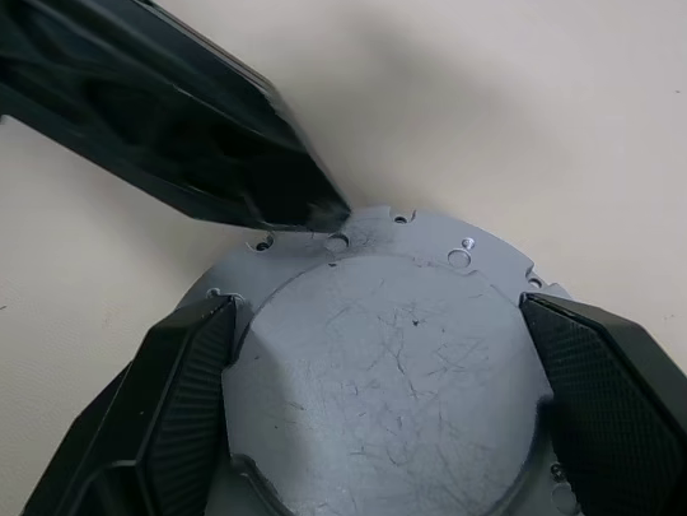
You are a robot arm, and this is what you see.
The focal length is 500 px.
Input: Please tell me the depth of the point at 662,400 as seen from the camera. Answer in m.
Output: 0.063
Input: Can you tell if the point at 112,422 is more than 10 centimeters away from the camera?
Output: no
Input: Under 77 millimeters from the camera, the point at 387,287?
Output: no
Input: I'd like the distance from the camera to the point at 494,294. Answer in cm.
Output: 9.7
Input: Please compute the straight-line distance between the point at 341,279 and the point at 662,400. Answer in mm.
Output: 54
